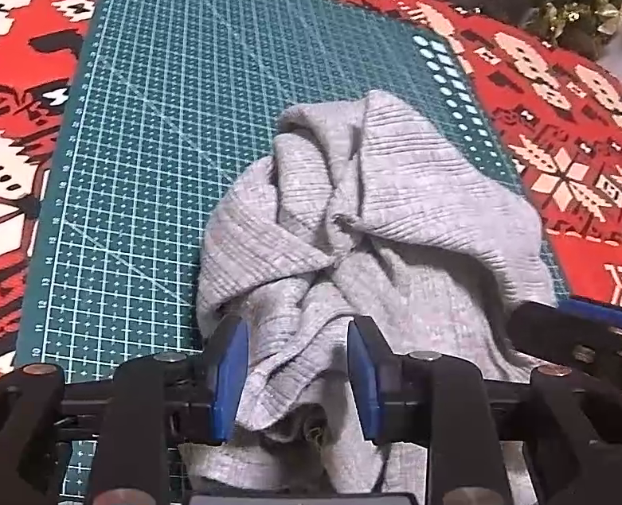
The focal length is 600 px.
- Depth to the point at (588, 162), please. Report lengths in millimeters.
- approx. 476mm
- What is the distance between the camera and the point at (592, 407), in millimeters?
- approx. 88mm
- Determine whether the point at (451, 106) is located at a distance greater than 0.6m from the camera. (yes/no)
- no
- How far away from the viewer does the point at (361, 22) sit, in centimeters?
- approx. 45.8cm
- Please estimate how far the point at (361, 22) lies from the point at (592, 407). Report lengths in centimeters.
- approx. 42.7cm
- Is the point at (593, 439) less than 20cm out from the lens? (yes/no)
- yes
